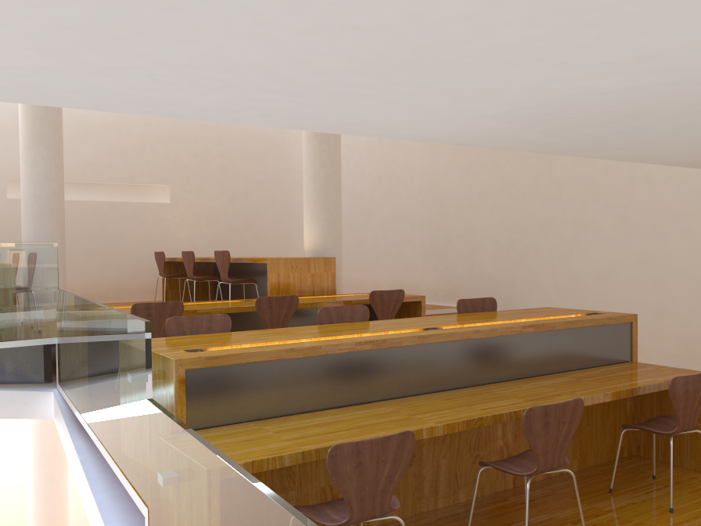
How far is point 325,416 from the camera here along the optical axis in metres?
3.16

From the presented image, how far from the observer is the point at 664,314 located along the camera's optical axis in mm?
6008

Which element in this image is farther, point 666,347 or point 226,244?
point 226,244

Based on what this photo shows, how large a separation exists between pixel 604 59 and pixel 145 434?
8.50ft

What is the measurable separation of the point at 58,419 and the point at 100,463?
126 centimetres

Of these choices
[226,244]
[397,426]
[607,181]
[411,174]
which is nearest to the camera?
[397,426]

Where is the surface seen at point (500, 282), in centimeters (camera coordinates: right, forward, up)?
(163, 760, -21)

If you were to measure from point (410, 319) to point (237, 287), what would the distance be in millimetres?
4954

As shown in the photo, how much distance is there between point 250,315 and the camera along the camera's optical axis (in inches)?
255

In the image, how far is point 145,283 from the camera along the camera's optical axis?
380 inches

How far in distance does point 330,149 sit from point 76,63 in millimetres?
6929

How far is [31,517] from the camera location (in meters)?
7.23

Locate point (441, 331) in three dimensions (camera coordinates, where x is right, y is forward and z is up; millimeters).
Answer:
(494, 3770, -372)

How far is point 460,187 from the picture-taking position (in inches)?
319

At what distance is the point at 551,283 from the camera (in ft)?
23.0

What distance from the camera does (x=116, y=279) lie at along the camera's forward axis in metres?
9.43

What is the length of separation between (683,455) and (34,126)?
258 inches

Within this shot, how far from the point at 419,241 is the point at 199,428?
6.05 meters

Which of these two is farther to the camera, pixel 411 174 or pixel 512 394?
pixel 411 174

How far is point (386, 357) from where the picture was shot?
3.51m

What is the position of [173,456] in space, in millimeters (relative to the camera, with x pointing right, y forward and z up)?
(-633, 2463, -692)

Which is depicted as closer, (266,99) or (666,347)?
(266,99)

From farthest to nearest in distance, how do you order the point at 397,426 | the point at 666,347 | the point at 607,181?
the point at 607,181 → the point at 666,347 → the point at 397,426
